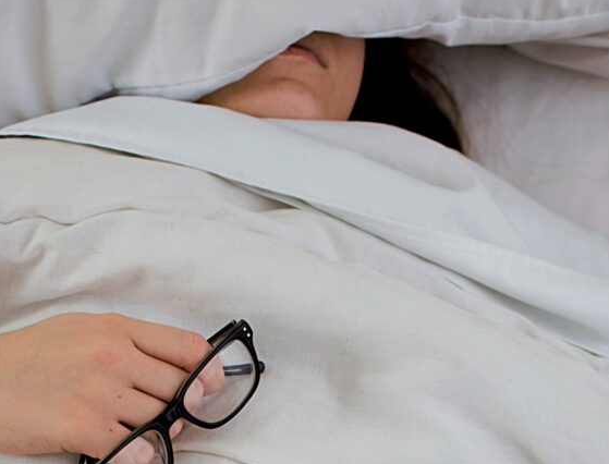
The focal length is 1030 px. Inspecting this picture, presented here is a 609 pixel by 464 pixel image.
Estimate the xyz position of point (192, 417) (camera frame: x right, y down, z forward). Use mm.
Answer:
(-71, 118, 656)

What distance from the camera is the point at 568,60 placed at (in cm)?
106

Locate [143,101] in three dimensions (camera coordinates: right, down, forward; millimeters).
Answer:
(-127, -102, 800)

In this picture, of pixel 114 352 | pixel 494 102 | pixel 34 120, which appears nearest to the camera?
pixel 114 352

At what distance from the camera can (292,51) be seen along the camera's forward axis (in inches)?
36.4

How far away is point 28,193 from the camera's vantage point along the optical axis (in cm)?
72

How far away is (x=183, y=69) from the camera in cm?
84

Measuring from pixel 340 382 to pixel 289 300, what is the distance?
0.22 feet

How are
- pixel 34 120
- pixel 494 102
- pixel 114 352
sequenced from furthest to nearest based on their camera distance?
pixel 494 102 → pixel 34 120 → pixel 114 352

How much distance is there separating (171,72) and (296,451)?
34 cm

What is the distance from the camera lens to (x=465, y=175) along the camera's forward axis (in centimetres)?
89

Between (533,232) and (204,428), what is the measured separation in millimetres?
372

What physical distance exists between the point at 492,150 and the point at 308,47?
28 centimetres

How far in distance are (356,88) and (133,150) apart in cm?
30

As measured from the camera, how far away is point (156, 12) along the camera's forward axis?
82 cm

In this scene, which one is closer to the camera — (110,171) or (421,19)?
(110,171)

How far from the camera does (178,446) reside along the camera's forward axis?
686 millimetres

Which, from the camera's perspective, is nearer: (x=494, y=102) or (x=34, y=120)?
(x=34, y=120)

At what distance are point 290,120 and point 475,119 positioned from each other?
30 centimetres

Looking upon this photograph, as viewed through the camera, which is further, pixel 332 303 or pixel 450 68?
pixel 450 68

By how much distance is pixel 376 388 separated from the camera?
2.27ft

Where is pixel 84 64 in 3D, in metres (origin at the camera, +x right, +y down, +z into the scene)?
(-0.18, -0.14, 0.82)

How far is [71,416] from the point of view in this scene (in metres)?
0.63
